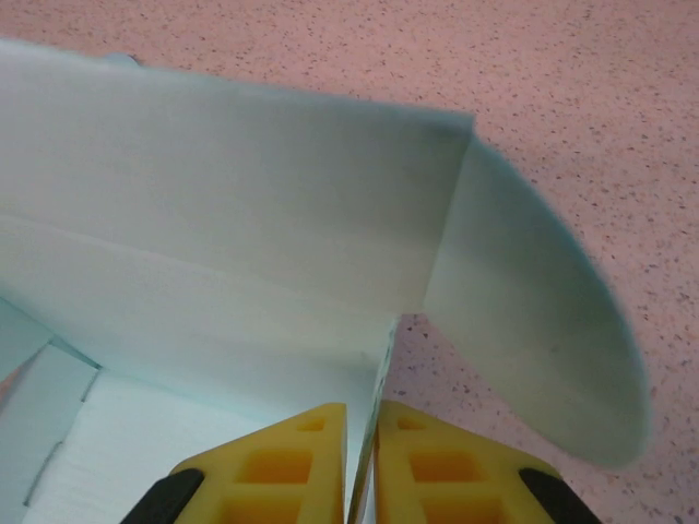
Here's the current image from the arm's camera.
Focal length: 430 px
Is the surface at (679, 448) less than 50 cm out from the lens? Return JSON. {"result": true}
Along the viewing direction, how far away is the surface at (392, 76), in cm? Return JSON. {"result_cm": 30.3}
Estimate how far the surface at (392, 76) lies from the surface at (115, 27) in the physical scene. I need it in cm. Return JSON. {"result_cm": 23.1}
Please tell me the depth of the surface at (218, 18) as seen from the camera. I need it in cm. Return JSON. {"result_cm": 34.3}
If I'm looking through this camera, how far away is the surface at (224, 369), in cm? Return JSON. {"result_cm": 17.0}
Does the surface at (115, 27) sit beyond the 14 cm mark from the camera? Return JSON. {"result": true}
